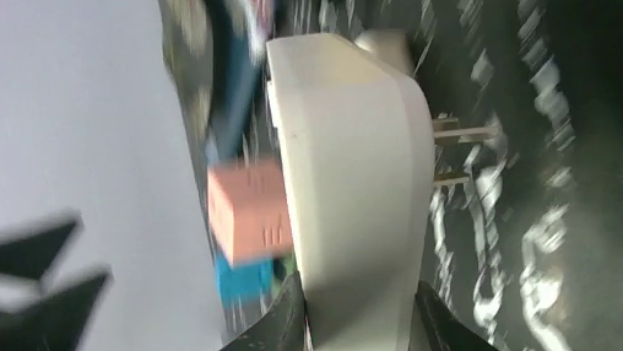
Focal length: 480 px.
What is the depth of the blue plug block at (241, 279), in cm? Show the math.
True size ≈ 5.6 cm
Opposite edges: (216, 279), (271, 279)
Size in pixels = 271 - 216 = 55 px
Distance from the camera = focal length · true size / size in pixels = 480 · 5.6 / 55 = 48.9 cm
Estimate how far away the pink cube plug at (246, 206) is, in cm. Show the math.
True size ≈ 8.6 cm
Opposite edges: (240, 161), (255, 259)
Size in pixels = √((255 - 240)² + (259 - 161)²) = 99 px
Distance from the camera = focal length · true size / size in pixels = 480 · 8.6 / 99 = 41.7 cm
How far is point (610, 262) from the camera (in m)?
0.212
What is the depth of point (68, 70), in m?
0.775
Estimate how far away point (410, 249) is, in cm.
11.3
